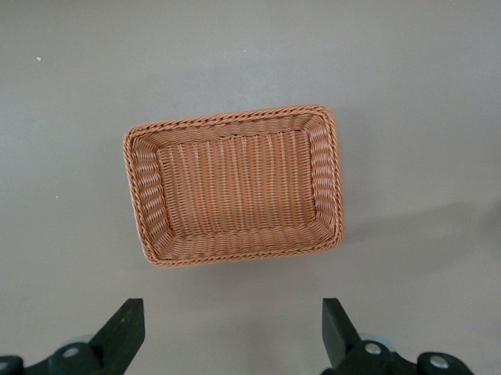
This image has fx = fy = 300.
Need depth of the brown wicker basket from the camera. 21.7 in
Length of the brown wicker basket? 13.4 in
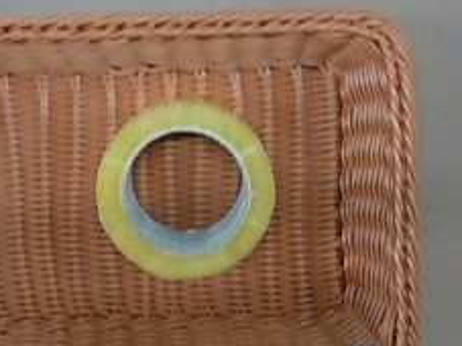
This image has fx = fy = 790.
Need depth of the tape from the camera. 19.6 in
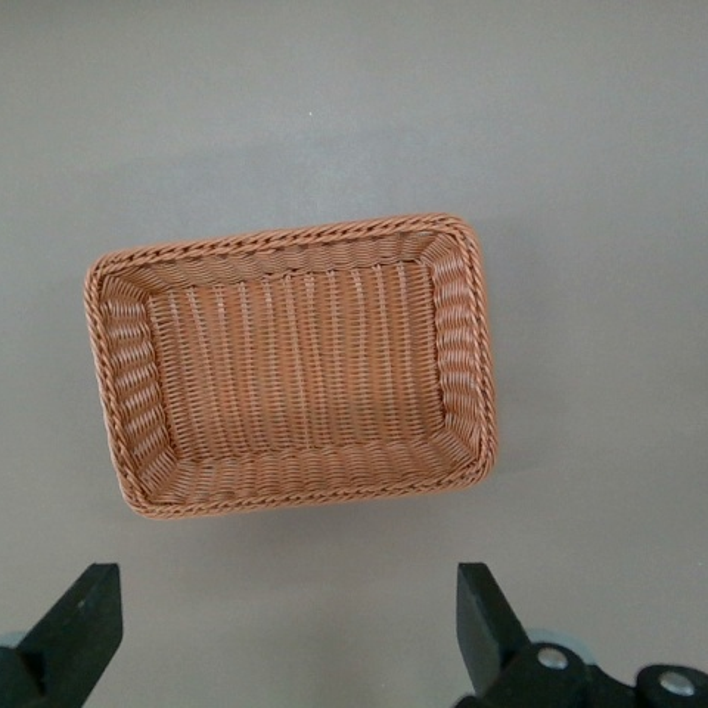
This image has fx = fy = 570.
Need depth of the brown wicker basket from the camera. 21.9 in
